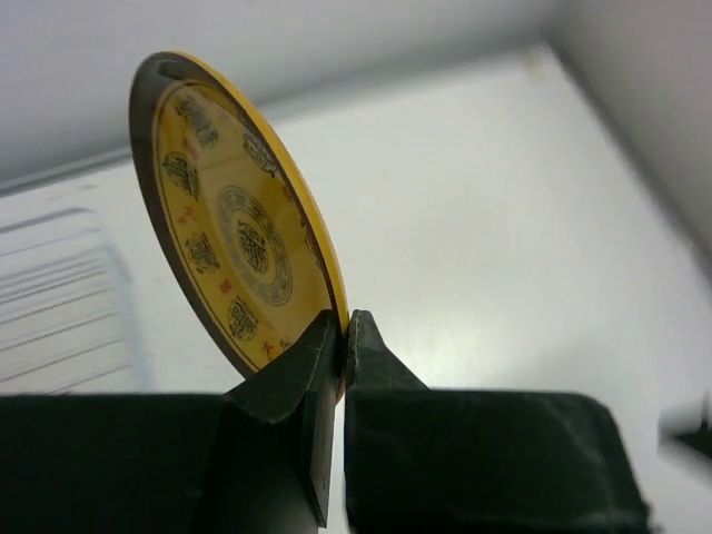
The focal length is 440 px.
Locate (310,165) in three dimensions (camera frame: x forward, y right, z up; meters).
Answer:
(0.561, -0.062, 0.139)

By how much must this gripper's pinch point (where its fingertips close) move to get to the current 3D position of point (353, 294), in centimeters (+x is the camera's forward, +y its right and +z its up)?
(35.7, -0.1, -0.8)

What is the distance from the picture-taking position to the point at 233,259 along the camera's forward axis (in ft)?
0.654

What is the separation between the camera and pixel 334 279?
125 mm

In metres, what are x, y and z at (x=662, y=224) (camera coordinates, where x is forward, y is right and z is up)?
(0.596, 0.421, 0.068)

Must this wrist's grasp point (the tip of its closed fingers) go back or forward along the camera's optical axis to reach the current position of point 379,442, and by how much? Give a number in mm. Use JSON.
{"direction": "back", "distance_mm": 115}

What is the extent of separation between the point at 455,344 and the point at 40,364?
444 mm

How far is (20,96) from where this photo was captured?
45.5 centimetres

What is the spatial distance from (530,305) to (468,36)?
40.1 cm

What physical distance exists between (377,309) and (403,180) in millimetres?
178

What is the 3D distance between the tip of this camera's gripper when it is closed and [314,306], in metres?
0.021

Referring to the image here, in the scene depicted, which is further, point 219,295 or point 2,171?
point 2,171

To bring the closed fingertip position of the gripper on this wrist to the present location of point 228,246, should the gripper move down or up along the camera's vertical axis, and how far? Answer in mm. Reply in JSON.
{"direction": "up", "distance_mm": 28}

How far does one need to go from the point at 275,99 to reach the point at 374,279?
0.288 meters

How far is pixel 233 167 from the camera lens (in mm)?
167

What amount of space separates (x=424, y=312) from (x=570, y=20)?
54.9cm

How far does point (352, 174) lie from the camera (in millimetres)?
563

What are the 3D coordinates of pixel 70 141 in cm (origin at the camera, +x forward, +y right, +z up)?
(52.6, -35.3, 16.0)

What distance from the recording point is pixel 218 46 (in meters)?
0.492

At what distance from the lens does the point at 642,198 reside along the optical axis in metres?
0.605

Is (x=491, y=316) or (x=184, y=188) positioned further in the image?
(x=491, y=316)

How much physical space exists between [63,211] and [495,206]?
528 mm

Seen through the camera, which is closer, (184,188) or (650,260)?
(184,188)

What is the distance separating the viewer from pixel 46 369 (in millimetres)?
442

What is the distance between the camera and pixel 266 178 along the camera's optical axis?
157 millimetres

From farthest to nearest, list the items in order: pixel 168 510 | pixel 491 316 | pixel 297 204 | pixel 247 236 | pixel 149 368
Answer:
pixel 491 316 > pixel 149 368 > pixel 247 236 > pixel 297 204 > pixel 168 510

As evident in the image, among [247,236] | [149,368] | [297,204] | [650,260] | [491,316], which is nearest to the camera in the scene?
[297,204]
